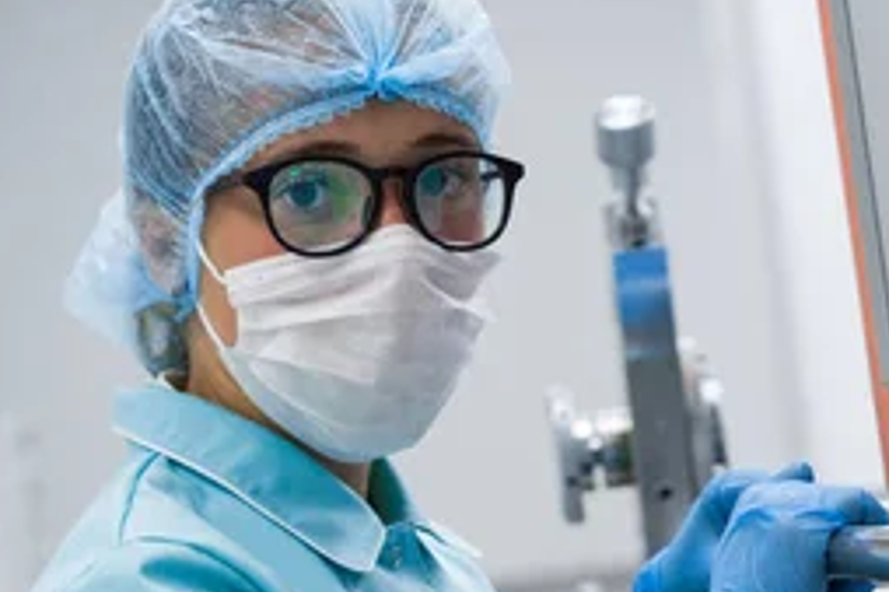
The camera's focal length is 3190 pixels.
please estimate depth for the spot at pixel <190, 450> 65.0 in
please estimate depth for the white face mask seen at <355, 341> 65.2 in
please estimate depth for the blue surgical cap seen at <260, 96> 64.7 in
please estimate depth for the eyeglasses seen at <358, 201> 64.9 in
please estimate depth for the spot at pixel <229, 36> 65.2 in
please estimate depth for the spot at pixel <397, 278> 65.0 in
